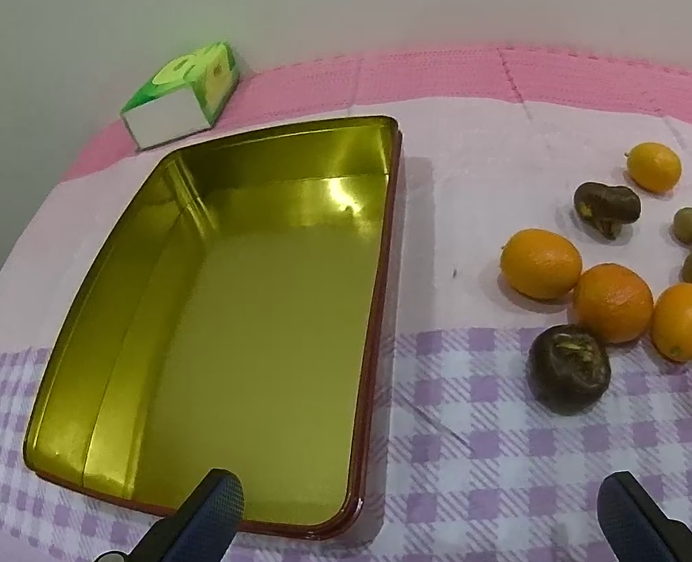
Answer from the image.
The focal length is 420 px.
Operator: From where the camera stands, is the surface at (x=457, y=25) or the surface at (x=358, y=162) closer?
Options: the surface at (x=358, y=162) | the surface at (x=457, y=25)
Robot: the surface at (x=358, y=162)
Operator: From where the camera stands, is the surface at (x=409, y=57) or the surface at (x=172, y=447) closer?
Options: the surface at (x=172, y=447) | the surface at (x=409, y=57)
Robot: the surface at (x=172, y=447)
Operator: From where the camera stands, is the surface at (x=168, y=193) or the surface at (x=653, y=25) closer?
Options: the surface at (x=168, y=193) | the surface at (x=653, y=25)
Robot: the surface at (x=168, y=193)
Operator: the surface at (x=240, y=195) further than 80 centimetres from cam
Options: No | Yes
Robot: No
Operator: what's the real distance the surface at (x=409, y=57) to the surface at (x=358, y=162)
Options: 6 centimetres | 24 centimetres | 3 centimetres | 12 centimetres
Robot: 24 centimetres
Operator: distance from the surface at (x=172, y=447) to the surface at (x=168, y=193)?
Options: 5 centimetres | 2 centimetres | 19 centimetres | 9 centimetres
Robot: 19 centimetres
